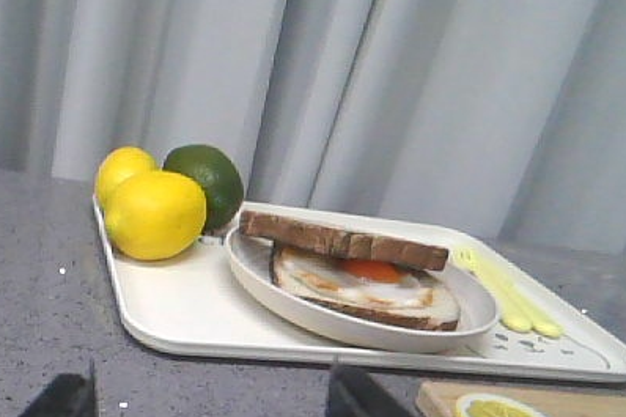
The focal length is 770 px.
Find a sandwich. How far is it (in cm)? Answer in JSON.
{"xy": [365, 266], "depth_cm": 54.5}
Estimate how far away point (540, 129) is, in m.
0.799
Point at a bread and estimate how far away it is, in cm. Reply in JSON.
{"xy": [338, 233], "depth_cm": 49.5}
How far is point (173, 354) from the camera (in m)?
0.448
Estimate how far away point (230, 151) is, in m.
0.736
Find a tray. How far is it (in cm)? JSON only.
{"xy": [175, 313], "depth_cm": 49.4}
